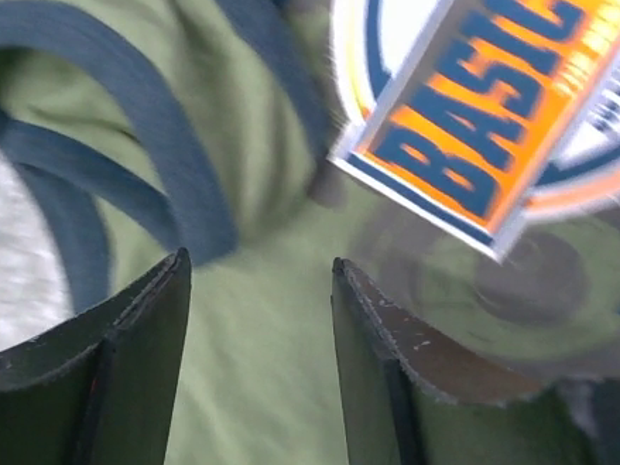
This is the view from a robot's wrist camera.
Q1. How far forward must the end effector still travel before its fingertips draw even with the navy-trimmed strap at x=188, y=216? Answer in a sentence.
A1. Counting only the direction the gripper points, the navy-trimmed strap at x=188, y=216 is ahead of the jaw tips by 21 mm.

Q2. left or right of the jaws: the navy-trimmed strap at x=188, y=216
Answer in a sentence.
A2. Relative to the end effector, the navy-trimmed strap at x=188, y=216 falls on the left.

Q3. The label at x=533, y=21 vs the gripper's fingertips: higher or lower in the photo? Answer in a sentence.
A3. The label at x=533, y=21 is higher in the photo.

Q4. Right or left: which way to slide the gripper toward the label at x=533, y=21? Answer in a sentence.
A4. Aligning the TCP with the label at x=533, y=21 requires a shift to the right.

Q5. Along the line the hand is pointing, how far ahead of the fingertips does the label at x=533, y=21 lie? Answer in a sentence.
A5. Counting only the direction the gripper points, the label at x=533, y=21 is ahead of the jaw tips by 70 mm.

